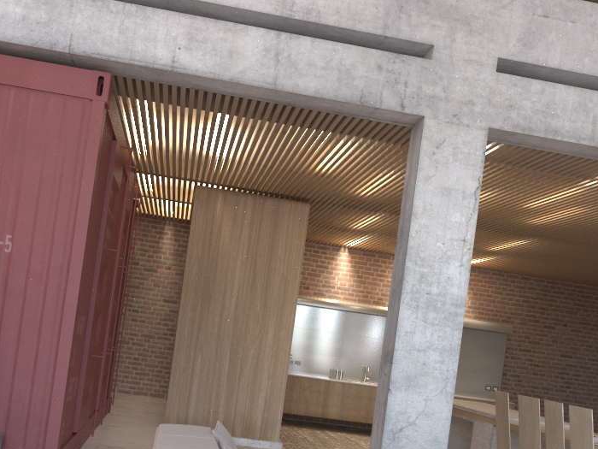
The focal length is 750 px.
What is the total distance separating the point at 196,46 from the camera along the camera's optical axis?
229 inches

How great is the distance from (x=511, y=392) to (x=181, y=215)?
276 inches

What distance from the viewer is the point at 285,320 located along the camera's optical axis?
955 centimetres

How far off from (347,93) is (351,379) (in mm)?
8142

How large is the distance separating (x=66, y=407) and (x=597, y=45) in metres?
5.13

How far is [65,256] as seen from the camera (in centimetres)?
556

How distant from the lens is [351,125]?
6.51 meters

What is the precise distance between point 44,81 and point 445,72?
3052mm

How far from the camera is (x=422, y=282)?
230 inches

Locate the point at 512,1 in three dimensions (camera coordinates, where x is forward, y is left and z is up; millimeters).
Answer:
(6279, -1680, 1732)

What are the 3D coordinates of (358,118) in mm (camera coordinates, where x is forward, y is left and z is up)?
(6308, -480, 849)

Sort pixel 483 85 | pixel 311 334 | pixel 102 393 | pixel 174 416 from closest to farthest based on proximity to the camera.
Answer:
pixel 483 85 < pixel 102 393 < pixel 174 416 < pixel 311 334

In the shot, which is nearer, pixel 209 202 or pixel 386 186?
pixel 386 186

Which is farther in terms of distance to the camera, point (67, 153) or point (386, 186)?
point (386, 186)

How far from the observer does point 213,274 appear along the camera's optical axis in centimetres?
948

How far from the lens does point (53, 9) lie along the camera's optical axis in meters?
5.67

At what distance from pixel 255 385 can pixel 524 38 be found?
522 centimetres

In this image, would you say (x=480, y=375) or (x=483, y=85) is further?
(x=480, y=375)

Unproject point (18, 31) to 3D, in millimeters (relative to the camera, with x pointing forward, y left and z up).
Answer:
(5608, 2036, 1386)

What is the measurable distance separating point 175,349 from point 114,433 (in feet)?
4.79

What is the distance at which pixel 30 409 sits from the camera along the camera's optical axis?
5.35 meters

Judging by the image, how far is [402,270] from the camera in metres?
5.89

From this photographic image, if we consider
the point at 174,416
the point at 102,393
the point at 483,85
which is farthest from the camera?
the point at 174,416
